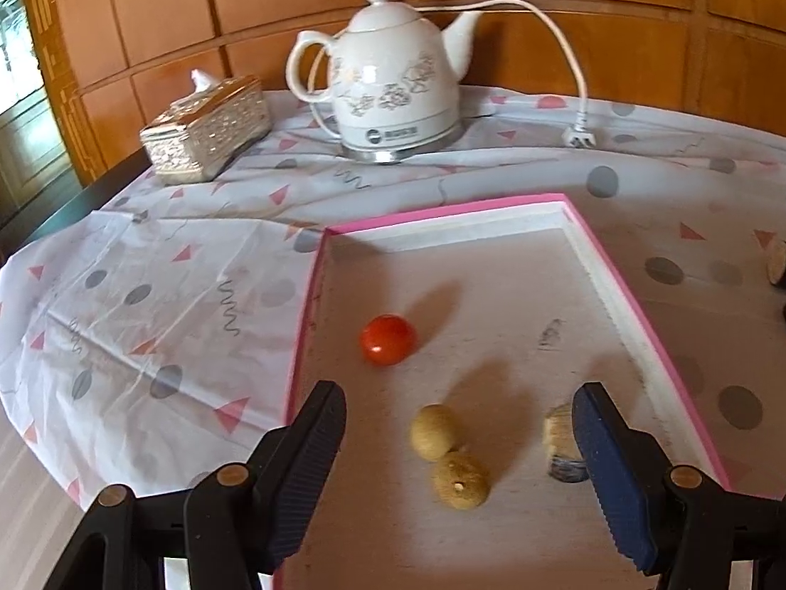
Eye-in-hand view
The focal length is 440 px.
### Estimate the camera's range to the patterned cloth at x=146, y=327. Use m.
It's 0.292m away.

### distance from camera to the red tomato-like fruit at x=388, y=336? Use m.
0.236m, roughly.

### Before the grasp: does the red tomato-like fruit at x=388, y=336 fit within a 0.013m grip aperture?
Nope.

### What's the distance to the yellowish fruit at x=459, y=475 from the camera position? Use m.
I'd say 0.167m.

